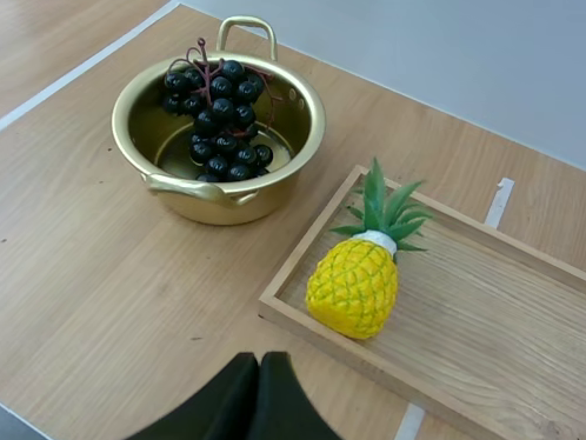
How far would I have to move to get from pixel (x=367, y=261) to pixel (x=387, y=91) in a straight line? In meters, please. Just about 0.281 meters.
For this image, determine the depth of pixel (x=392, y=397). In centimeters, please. It's roughly 30.9 centimeters from the lens.
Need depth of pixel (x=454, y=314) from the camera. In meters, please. Depth: 0.341 meters.
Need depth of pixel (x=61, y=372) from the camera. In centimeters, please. Looks like 31.1 centimeters.
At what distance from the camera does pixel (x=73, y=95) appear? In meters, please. Around 0.481 meters.
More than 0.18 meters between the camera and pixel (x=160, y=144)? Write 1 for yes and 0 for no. 1
